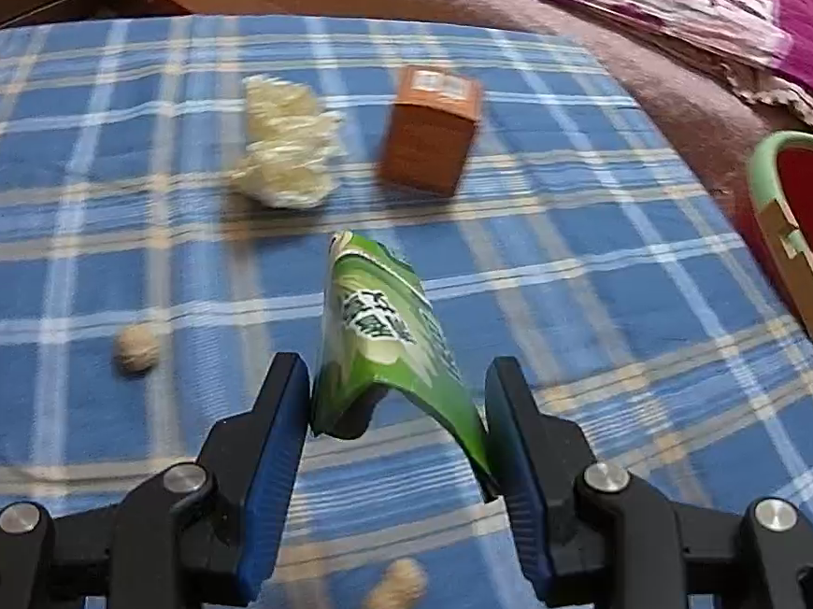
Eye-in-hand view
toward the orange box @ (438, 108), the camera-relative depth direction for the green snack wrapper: farther
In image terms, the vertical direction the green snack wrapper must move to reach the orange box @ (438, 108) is up.
